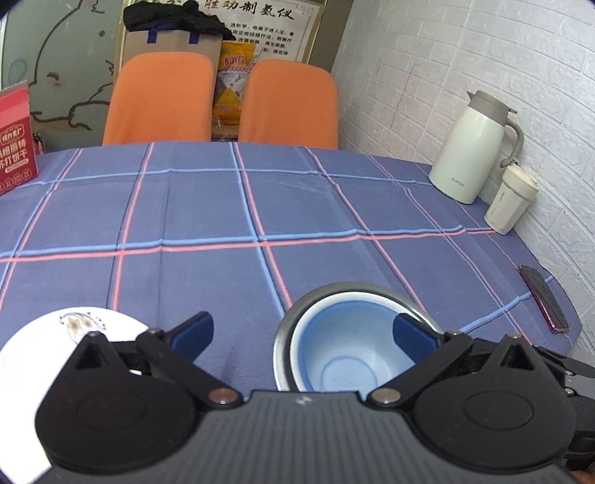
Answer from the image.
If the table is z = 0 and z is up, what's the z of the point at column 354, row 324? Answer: Approximately 2.6 centimetres.
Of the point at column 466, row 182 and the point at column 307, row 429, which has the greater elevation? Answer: The point at column 307, row 429.
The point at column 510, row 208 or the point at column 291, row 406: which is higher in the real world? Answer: The point at column 291, row 406.
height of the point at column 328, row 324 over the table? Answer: Approximately 3.0 centimetres.
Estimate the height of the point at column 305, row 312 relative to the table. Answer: Approximately 4.5 centimetres.
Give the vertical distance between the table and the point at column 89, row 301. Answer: Approximately 0.0 centimetres.
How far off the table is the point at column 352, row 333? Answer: Approximately 1.8 centimetres.
